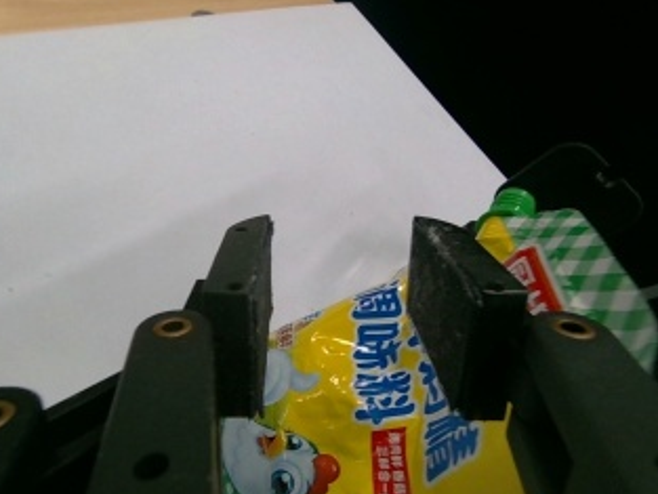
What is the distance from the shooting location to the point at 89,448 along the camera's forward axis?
62 mm

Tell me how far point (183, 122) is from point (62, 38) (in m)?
0.102

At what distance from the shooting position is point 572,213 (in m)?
0.164

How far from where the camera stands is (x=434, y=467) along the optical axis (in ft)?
0.462

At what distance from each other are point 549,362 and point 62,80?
33.5 cm

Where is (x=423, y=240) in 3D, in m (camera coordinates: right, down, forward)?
(0.020, -0.001, 0.101)

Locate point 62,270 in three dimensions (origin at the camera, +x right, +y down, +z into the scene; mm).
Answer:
(-144, 12, 235)

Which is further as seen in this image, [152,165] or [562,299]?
[152,165]

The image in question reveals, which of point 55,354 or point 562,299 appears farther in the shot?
point 55,354

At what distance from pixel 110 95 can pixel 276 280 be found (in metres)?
0.176

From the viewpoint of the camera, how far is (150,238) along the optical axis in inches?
10.82

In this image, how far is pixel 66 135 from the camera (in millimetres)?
276

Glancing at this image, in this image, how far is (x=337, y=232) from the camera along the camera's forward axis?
37.4cm

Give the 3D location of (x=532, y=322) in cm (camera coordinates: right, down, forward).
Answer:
(3.2, 1.2, 7.5)

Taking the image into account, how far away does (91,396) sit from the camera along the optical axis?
67mm

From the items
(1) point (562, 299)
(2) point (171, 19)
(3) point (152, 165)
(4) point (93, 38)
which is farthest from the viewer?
(2) point (171, 19)

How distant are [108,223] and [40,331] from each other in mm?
74

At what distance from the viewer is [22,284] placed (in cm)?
22.0

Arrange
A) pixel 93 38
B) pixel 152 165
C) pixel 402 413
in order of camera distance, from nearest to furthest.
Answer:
pixel 402 413, pixel 152 165, pixel 93 38

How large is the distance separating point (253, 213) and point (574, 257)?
0.755 ft

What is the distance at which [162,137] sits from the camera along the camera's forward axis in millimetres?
319

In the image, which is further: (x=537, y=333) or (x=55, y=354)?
(x=55, y=354)

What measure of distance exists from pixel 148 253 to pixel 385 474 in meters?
0.189
